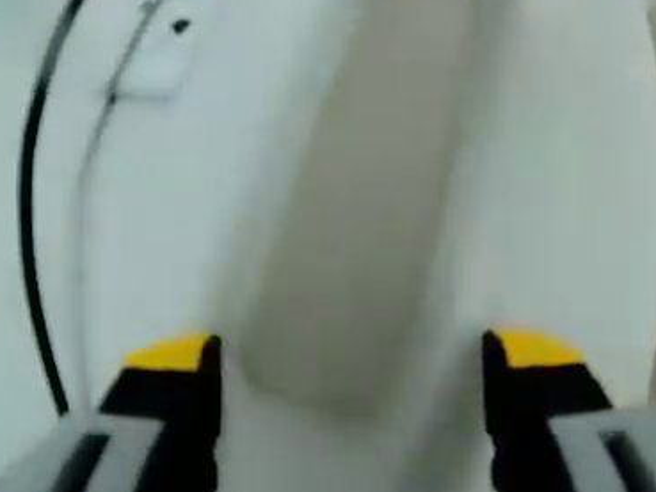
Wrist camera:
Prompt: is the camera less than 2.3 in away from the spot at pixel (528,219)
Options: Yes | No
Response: No

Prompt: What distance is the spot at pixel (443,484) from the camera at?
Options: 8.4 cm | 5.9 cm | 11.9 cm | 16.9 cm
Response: 11.9 cm

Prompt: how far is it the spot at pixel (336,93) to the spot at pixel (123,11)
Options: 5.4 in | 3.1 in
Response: 5.4 in

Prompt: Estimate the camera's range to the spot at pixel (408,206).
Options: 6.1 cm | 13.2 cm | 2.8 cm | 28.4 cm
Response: 13.2 cm

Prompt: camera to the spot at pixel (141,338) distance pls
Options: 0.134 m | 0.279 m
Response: 0.134 m

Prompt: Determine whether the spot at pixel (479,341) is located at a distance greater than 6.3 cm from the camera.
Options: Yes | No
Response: Yes

